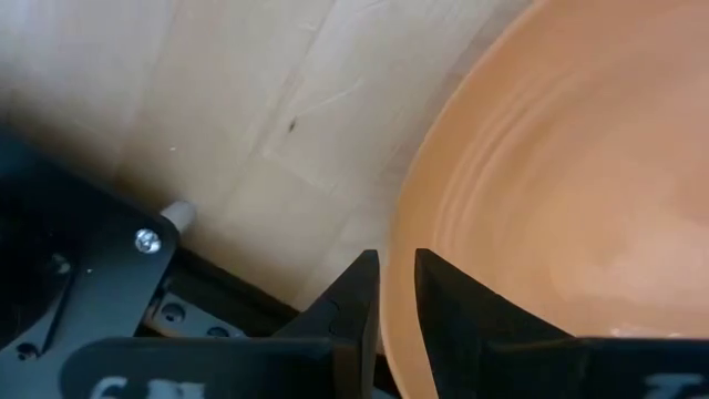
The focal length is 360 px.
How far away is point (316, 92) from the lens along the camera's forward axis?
0.433 ft

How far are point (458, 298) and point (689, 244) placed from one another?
0.137m

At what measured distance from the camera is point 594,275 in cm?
15.2

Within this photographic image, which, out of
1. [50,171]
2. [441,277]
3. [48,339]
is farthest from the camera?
[48,339]

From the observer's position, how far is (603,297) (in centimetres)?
15.5

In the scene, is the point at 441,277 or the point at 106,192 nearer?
the point at 441,277

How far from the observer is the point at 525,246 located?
14.8 centimetres

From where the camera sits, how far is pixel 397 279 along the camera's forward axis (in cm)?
15.3

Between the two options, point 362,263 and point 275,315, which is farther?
point 275,315

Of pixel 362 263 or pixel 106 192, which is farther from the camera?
pixel 106 192

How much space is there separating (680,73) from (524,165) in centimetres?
5.9

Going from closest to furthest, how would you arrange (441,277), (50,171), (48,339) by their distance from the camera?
(441,277) < (50,171) < (48,339)

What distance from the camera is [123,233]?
13.2 cm

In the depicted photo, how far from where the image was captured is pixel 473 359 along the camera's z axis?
0.202 feet

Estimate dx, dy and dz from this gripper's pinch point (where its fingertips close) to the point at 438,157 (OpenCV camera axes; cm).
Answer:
(2.1, -3.7, 2.8)

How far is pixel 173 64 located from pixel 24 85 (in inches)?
2.32

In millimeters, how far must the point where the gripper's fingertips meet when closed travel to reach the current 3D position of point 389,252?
41

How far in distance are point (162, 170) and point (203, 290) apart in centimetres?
5.3

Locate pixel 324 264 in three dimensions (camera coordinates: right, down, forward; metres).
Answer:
(-0.015, 0.027, 0.161)

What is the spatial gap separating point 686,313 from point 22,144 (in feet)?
0.890

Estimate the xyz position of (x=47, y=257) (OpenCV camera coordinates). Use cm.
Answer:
(-11.7, 2.0, 13.3)

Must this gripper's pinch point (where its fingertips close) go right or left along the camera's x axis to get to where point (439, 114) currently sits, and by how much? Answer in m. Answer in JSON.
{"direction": "right", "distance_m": 0.020}

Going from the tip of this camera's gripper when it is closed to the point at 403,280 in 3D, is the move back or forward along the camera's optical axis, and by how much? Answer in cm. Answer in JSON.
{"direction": "forward", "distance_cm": 4.4}

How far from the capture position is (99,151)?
14.3 cm

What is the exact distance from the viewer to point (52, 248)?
13.3 cm

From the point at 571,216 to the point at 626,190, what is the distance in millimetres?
22

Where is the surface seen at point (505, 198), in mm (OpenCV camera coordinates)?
(59, -2, 142)
